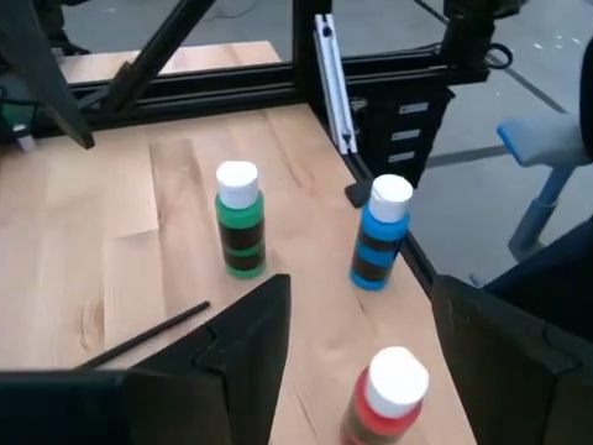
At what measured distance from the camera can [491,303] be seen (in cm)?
8.0

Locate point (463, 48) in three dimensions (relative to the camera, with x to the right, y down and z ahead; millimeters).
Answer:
(227, -235, 524)

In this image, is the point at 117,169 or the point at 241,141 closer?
the point at 117,169

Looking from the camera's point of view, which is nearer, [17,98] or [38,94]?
[38,94]

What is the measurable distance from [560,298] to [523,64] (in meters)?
2.250

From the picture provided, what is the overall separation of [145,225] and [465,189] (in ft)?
4.718

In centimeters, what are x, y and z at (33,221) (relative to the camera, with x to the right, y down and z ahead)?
(-22.5, 0.0, 36.1)

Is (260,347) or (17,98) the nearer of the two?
(260,347)

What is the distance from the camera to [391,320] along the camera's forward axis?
0.305 metres

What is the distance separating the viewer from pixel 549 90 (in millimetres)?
2095

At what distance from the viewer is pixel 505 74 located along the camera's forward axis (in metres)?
2.245

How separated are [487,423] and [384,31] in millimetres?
2823

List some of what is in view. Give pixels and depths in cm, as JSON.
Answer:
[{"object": "red bottle", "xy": [387, 394], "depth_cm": 17.0}]

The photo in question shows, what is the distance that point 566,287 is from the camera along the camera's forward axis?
1.921 ft

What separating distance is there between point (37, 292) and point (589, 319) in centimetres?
66.0

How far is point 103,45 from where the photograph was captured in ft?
8.008

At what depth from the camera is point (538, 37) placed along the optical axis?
260.3cm

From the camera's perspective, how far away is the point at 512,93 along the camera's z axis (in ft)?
6.855
